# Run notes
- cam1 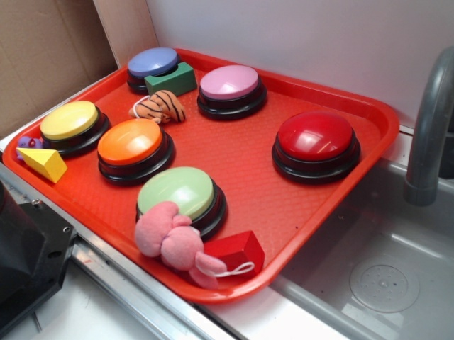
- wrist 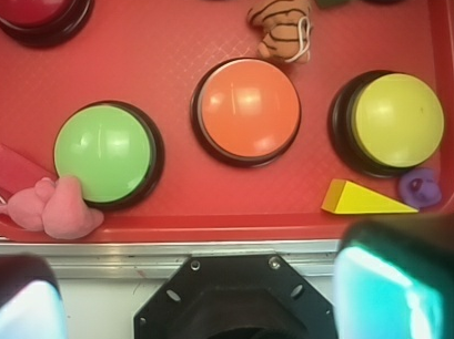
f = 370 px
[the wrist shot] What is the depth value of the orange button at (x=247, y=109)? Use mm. 264
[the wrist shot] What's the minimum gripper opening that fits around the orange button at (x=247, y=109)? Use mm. 79
